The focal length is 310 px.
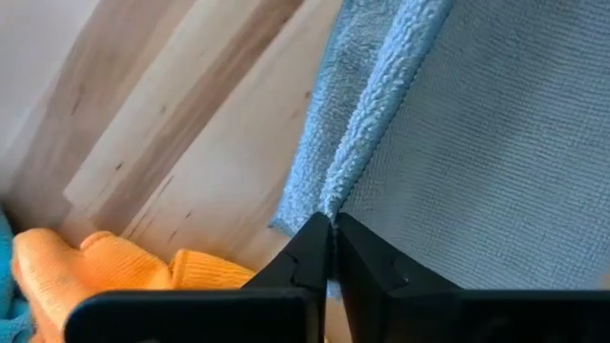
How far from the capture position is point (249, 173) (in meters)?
0.16

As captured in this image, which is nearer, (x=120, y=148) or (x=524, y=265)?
(x=524, y=265)

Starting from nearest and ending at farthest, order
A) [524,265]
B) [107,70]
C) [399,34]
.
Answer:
[399,34] < [524,265] < [107,70]

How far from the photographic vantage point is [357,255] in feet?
0.25

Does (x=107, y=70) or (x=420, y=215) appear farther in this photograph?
(x=107, y=70)

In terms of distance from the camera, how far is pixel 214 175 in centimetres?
16.3

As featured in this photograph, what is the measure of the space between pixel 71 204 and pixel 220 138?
0.10 m

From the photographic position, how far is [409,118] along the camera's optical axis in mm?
139

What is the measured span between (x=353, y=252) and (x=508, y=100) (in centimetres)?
10.6

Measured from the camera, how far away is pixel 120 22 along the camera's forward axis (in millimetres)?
161

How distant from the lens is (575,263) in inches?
5.34

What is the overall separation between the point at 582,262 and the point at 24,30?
0.31 m

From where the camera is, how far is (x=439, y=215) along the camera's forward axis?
14.3 centimetres

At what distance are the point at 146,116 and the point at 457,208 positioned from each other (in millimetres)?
165

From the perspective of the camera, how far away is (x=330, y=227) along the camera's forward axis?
93 mm

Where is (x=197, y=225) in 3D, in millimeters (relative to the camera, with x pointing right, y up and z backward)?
(-60, -28, -169)

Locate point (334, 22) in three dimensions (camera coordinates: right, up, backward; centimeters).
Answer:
(1.2, 7.0, -14.2)

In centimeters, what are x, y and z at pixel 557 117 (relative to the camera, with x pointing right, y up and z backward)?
(10.6, 2.4, -12.9)

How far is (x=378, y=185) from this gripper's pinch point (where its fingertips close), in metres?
0.04

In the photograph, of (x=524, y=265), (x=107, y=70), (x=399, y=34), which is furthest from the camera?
(x=107, y=70)

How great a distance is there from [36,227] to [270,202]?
0.15 meters

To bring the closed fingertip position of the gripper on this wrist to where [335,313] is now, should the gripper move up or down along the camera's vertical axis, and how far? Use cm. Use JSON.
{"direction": "down", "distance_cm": 5.4}

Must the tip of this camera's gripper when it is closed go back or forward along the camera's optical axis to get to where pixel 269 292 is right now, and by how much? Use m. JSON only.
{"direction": "back", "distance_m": 0.074}

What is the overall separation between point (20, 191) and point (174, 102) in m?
0.12

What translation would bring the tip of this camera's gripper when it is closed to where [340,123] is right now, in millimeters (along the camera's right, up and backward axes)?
(4, 41, -24)

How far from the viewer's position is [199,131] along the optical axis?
16.1cm
